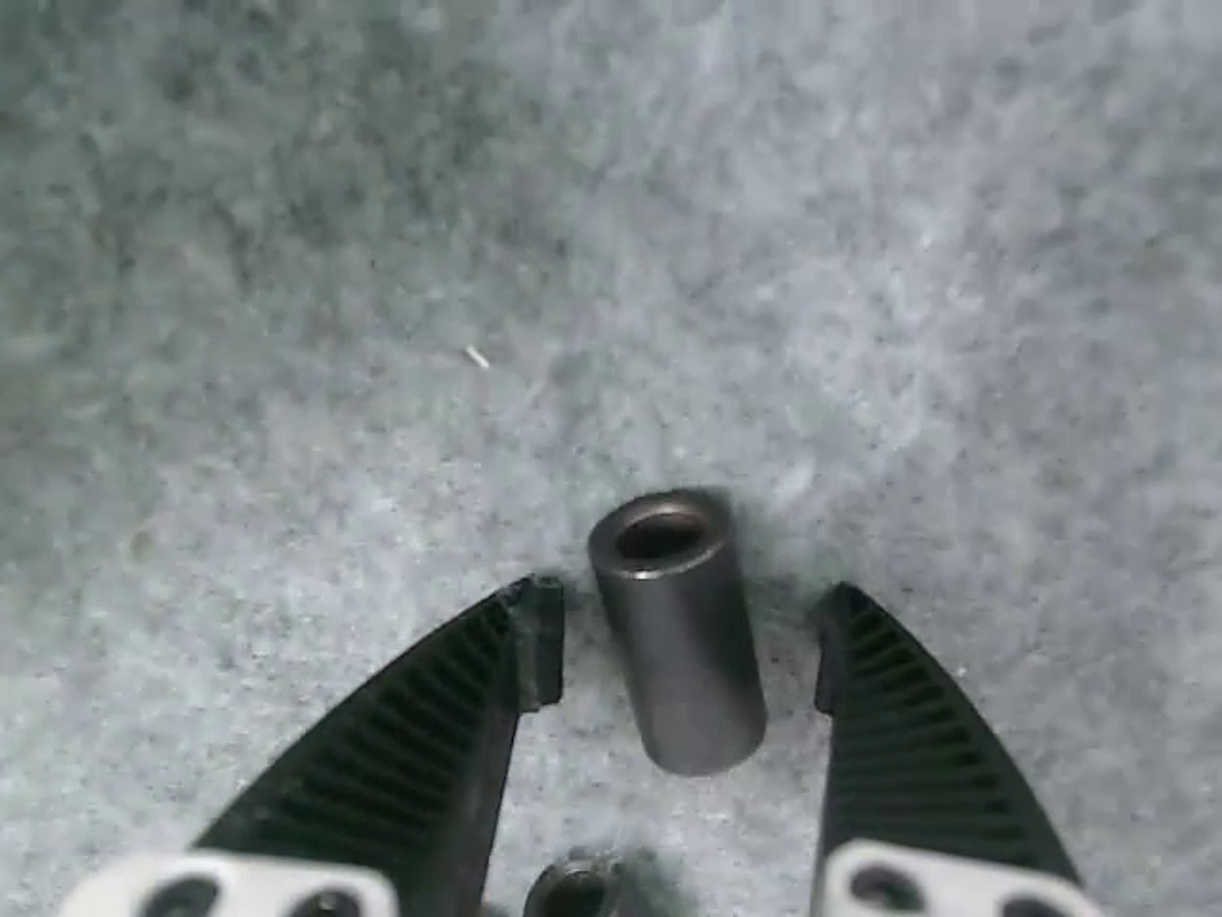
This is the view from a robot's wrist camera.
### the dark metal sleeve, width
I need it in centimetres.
Something like 1.8cm.

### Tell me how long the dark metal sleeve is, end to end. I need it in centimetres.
I'd guess 3.8cm.

